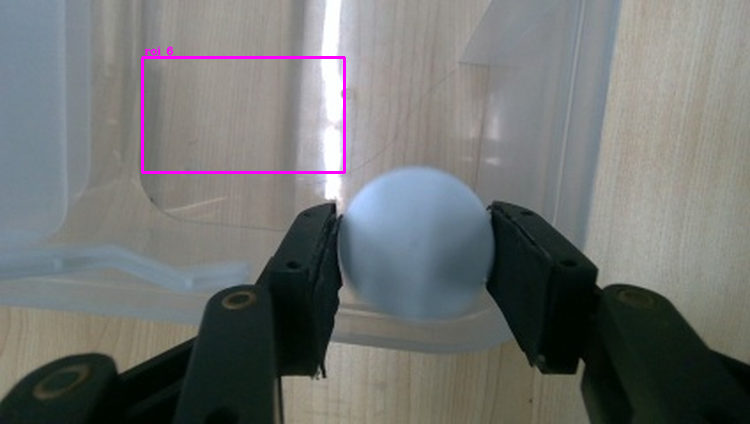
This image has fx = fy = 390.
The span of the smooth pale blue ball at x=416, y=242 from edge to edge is four centimetres.
